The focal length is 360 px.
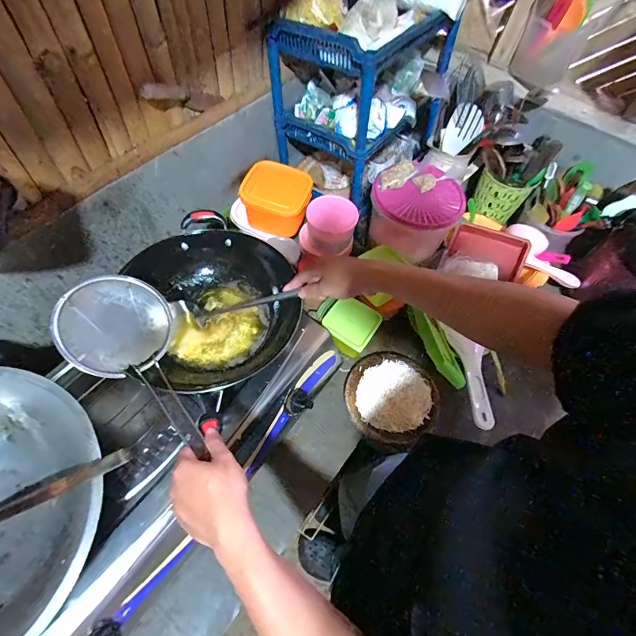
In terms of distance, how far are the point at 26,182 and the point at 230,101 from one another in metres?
0.416

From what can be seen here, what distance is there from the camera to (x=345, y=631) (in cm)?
31.7

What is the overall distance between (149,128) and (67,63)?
152 mm

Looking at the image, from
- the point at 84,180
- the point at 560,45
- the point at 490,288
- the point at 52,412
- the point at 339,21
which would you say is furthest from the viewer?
the point at 560,45

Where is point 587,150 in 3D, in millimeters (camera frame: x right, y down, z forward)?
(639, -398, 858)

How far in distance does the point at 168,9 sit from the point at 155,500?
2.520 feet

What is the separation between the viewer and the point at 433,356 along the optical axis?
712 millimetres

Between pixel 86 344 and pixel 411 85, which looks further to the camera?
pixel 411 85

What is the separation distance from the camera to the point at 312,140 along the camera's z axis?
862mm

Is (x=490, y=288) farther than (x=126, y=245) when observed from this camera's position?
No

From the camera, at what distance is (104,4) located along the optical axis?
51.1 centimetres

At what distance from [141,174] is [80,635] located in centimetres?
71.3

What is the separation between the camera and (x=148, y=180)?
2.300ft

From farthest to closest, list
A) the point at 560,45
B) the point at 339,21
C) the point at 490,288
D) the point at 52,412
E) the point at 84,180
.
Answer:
the point at 560,45
the point at 339,21
the point at 84,180
the point at 52,412
the point at 490,288

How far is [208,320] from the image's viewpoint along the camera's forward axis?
0.655 metres

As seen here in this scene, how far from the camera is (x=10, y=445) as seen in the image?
0.509 m

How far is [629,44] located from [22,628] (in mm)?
1403

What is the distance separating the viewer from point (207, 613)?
574 mm

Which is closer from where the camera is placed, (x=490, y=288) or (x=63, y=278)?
(x=490, y=288)

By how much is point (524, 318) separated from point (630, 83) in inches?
31.62

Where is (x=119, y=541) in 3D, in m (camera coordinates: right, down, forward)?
(-0.283, 0.317, 0.514)

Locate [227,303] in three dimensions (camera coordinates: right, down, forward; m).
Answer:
(-0.171, -0.027, 0.684)

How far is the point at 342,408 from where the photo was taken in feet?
2.478
